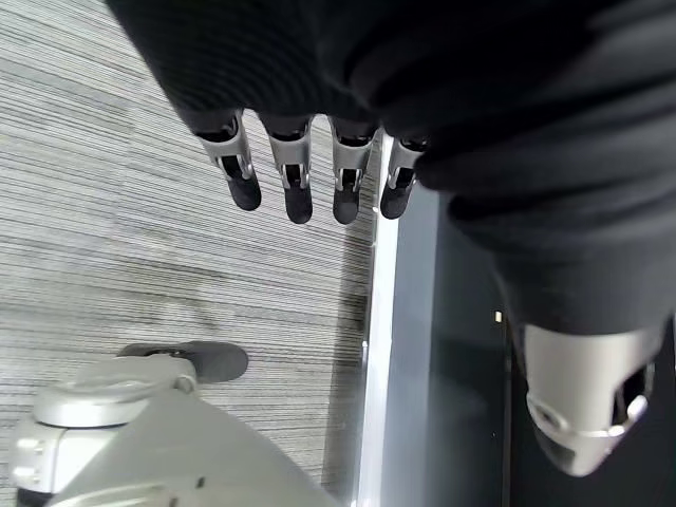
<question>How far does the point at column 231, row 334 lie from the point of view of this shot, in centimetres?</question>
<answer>Maybe 53.3 cm.</answer>
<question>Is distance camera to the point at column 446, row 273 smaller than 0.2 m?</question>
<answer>No</answer>
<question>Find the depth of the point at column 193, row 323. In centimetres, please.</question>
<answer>I'd say 51.0 cm.</answer>
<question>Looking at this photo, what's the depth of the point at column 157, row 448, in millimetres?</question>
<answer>It's 124 mm away.</answer>
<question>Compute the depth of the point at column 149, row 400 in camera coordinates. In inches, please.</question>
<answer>About 7.8 in.</answer>
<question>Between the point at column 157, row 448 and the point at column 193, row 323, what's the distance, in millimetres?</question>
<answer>I'd say 420 mm.</answer>
